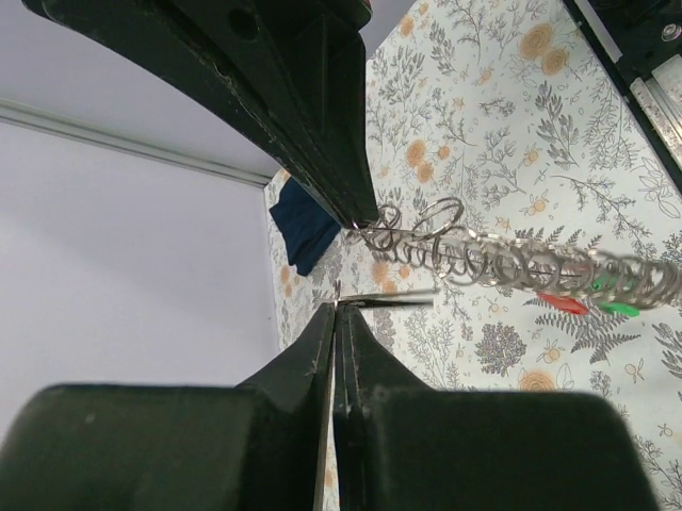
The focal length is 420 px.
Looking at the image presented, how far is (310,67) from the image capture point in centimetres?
15.2

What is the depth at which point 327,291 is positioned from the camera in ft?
2.438

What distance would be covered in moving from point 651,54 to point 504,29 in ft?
0.620

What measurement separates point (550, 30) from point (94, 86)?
75.7 cm

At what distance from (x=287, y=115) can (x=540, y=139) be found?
1.308ft

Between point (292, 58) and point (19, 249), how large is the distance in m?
0.749

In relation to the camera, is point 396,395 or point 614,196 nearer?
point 396,395

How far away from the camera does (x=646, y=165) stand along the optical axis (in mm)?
365

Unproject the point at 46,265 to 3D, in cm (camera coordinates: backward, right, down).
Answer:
(-69.6, -50.6, 0.7)

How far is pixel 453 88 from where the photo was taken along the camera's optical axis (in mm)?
563

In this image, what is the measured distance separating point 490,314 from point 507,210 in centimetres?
12.1

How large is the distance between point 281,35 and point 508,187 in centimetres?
38.9

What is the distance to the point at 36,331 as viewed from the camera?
649mm

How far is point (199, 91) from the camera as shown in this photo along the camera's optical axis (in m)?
0.136

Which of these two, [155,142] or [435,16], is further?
[155,142]

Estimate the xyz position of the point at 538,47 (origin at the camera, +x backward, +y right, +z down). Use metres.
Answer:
(-0.466, 0.221, -0.243)

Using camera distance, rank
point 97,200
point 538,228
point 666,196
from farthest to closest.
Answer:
point 97,200, point 538,228, point 666,196

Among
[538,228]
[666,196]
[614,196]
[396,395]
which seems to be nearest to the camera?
[396,395]

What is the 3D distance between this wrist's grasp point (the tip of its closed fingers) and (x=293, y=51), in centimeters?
9.7

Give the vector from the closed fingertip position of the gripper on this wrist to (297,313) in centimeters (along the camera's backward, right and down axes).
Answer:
(-66.9, -8.7, 8.4)

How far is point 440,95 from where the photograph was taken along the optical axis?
22.84 inches

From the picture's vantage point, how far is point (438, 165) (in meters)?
0.566

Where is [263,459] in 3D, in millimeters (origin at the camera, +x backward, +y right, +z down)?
(-38, -7, 18)

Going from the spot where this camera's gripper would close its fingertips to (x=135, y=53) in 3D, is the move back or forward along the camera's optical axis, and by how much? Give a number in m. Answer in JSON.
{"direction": "back", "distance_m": 0.022}

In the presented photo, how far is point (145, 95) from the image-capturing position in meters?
0.791

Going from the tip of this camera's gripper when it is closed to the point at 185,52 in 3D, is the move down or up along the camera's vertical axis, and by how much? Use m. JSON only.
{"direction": "up", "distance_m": 0.083}

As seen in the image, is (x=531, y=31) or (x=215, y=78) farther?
(x=531, y=31)
